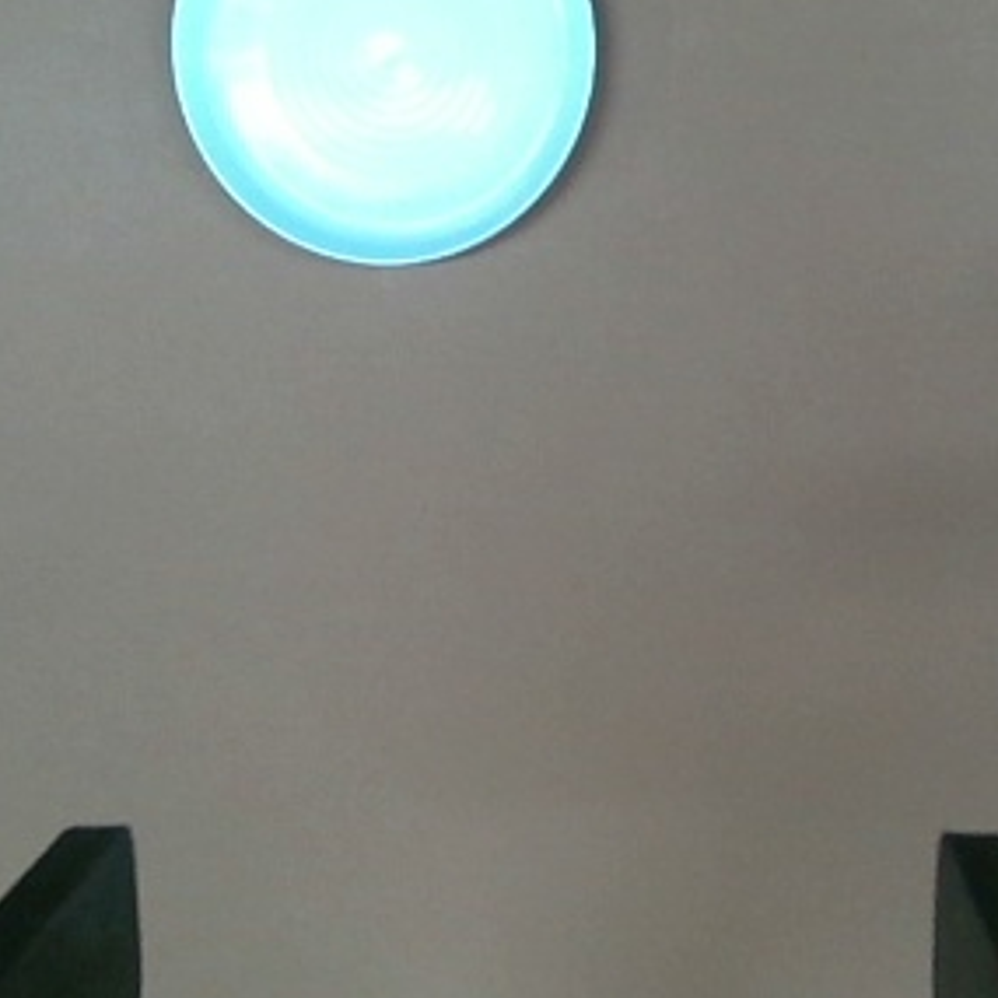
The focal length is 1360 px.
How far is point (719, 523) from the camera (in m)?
0.63
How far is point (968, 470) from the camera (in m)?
0.62
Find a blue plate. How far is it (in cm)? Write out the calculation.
Location: (379, 5)
Edge pixels: (173, 47), (593, 47)
Size in the image = 593 - 173 = 420 px
Physical size: about 18.5 cm
Distance from the camera = focal length * physical size / size in the image = 1360 * 18.5 / 420 = 59.9 cm
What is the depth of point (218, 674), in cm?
65.5
